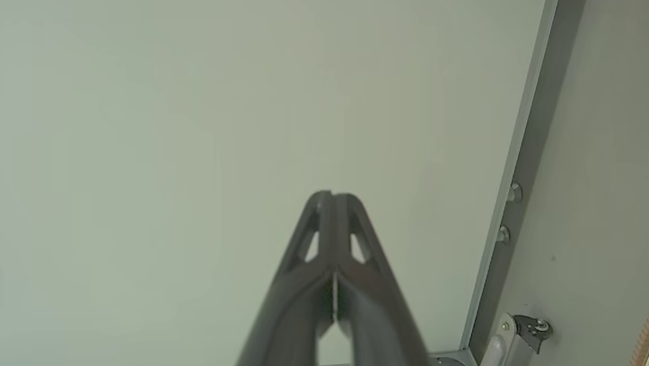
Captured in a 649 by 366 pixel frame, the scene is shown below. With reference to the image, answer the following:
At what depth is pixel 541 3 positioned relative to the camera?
25.32 inches

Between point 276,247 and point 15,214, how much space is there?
0.438 m

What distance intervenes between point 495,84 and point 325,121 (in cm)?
27.9

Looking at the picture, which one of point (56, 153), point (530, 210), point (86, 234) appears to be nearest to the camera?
point (56, 153)

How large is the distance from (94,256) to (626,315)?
0.851m

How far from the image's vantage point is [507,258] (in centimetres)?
93.9

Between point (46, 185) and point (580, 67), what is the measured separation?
87.2 centimetres

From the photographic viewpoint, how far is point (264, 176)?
741mm

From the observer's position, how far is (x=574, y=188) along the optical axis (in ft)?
2.358

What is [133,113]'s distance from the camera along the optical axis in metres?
0.658

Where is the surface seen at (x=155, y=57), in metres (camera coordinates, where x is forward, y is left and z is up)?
(0.623, 0.243, 0.181)

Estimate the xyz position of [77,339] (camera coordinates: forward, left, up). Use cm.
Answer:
(87.4, 49.3, -31.3)

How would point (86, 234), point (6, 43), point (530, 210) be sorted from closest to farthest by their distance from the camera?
point (6, 43), point (86, 234), point (530, 210)

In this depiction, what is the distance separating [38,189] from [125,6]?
33.4 centimetres

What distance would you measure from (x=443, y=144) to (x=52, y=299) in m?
0.768

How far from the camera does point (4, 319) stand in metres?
0.823

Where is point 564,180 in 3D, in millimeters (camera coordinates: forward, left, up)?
(744, -404, 4)

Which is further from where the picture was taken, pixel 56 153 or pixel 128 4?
pixel 56 153

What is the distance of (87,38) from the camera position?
597 mm

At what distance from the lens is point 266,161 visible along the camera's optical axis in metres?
0.727

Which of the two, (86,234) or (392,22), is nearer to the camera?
(392,22)

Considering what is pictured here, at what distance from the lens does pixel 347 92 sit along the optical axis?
68.3cm

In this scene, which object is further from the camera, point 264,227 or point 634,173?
point 264,227
